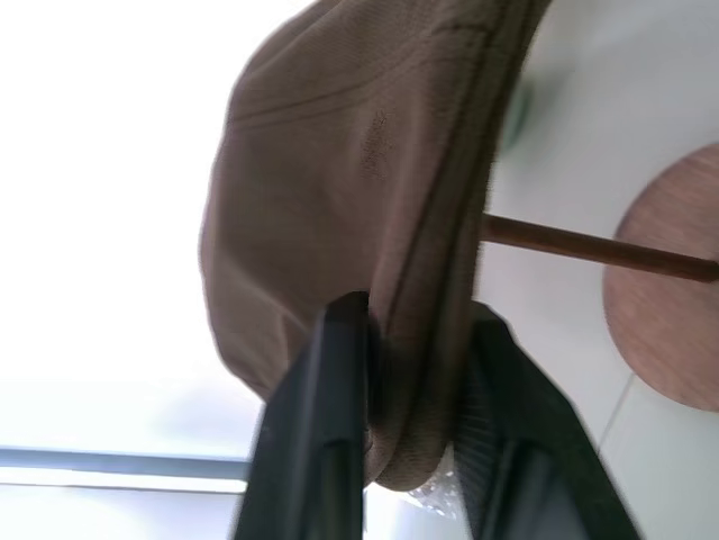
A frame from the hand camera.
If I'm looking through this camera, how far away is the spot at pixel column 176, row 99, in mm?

608

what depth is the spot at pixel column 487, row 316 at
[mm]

74

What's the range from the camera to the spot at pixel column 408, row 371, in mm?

74

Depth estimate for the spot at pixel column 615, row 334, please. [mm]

273

